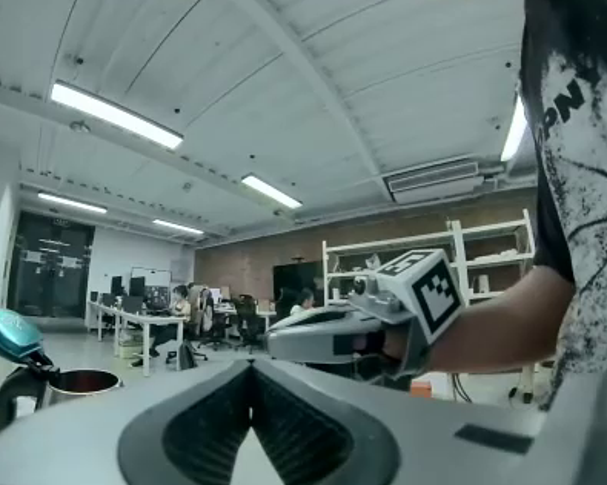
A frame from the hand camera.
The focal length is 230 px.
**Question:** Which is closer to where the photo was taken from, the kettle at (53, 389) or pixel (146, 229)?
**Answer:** It's the kettle at (53, 389).

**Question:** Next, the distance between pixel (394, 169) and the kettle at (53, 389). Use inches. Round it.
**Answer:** Somewhere around 153 in.

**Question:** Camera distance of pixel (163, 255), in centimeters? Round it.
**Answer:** Approximately 457 cm.

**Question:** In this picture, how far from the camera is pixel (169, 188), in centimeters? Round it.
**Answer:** That's 351 cm.

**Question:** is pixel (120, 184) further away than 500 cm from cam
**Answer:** no

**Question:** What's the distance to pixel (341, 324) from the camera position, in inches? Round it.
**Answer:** Pixel (341, 324) sits about 8 in away.

